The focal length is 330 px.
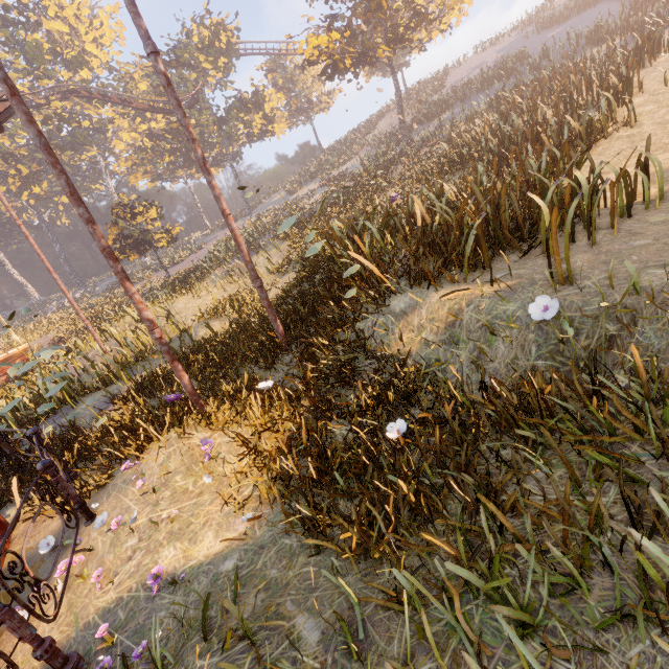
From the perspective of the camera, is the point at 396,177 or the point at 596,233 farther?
the point at 396,177

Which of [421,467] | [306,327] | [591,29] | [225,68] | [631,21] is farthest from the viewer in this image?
[225,68]

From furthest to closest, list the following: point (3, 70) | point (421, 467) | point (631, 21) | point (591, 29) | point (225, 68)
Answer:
1. point (225, 68)
2. point (591, 29)
3. point (631, 21)
4. point (3, 70)
5. point (421, 467)

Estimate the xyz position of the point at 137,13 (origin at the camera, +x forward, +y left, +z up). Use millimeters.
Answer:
(5129, 3021, 4929)

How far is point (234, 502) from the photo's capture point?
4125mm

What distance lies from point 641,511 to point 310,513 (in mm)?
2427

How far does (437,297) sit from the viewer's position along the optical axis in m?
4.62

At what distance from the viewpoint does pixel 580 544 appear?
1792 mm

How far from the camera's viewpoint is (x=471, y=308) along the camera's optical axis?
4.25m

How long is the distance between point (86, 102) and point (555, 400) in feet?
179

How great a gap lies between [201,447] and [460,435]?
3.25 m

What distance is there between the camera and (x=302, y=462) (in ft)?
14.1

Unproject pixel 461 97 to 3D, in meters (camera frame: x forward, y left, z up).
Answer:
(29.61, -11.24, 20.96)

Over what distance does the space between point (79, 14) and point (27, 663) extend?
64133mm

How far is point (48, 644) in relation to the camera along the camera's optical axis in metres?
2.65

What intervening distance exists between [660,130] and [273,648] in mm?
12569

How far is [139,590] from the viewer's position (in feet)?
11.4

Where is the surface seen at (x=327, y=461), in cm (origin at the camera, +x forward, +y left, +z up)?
(415, 8, -158)

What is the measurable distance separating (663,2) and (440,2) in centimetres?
1233

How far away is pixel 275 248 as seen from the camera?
20.2m

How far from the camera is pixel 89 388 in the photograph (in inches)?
402

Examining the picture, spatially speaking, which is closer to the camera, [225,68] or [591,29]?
[591,29]
